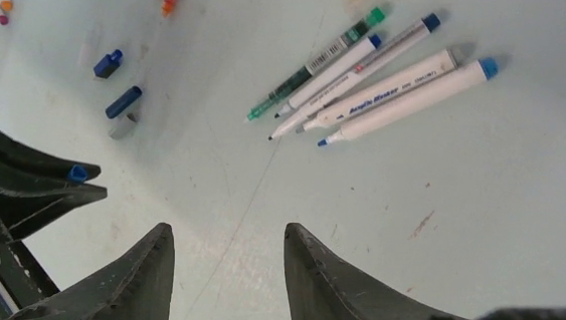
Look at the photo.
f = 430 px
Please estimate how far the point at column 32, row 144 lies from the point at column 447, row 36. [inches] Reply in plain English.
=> Somewhere around 17.2 inches.
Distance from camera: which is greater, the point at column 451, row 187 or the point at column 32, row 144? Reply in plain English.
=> I'd go with the point at column 32, row 144.
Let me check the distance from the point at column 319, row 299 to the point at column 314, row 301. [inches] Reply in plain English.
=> Estimated: 0.2 inches.
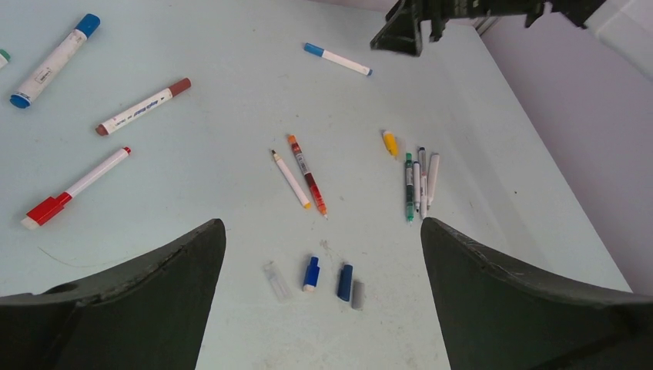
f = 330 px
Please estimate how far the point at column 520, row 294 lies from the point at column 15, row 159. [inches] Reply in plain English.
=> Somewhere around 16.4 inches.
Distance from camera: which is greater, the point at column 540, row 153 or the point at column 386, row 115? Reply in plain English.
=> I'd go with the point at column 540, row 153.
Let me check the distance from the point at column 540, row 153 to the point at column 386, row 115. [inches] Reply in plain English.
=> Estimated: 15.6 inches.
